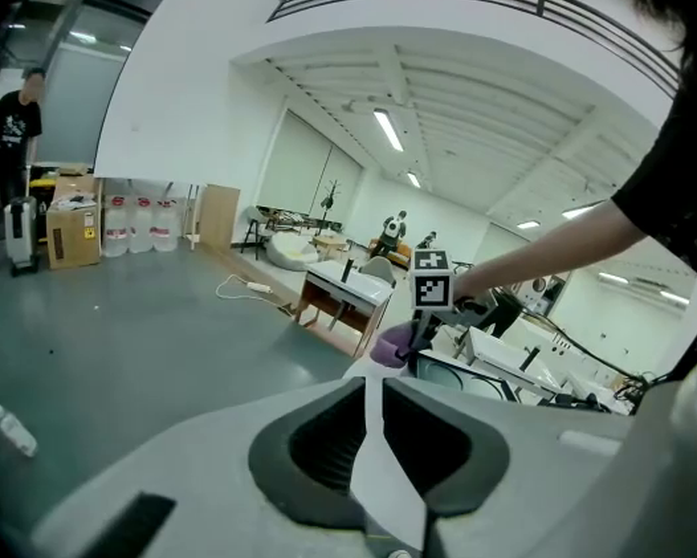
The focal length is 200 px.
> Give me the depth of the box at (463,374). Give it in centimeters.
36.2 cm
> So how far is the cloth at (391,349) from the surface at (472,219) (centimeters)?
518.4 cm
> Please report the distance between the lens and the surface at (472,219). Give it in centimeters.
428.0 cm
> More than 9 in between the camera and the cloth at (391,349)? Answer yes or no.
yes
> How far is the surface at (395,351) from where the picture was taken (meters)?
0.350 m
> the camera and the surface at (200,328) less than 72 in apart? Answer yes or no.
yes
